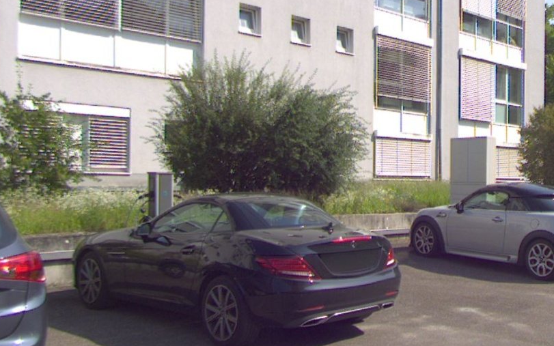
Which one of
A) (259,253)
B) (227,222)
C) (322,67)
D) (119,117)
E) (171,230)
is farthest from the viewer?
(322,67)

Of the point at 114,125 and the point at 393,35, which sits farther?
the point at 393,35

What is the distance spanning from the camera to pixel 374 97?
20775mm

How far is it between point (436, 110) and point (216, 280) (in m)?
17.8

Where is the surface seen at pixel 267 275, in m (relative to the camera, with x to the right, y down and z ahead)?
(-0.07, 0.82, 5.73)

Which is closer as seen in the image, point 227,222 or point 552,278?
point 227,222

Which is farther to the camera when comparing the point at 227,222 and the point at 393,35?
the point at 393,35

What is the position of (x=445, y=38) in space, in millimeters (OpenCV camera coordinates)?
(5821, -4509, 22967)

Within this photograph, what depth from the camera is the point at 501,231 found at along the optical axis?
10.2 meters

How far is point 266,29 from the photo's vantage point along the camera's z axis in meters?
18.3

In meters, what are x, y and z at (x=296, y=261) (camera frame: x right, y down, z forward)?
(0.17, 0.72, 5.73)

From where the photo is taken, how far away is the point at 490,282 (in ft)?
29.7

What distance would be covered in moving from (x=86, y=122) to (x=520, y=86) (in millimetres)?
17725

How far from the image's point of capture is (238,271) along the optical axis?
19.2 ft

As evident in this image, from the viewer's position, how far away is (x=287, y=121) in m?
12.7

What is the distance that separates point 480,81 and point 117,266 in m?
19.5

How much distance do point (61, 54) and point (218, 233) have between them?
1001 cm

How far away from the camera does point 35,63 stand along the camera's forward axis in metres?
14.8

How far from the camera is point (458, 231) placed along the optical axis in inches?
434

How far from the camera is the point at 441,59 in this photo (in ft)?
74.3

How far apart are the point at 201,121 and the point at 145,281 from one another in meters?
5.69

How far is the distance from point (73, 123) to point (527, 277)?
845cm

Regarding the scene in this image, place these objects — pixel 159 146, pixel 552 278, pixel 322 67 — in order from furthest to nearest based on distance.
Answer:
pixel 322 67, pixel 159 146, pixel 552 278
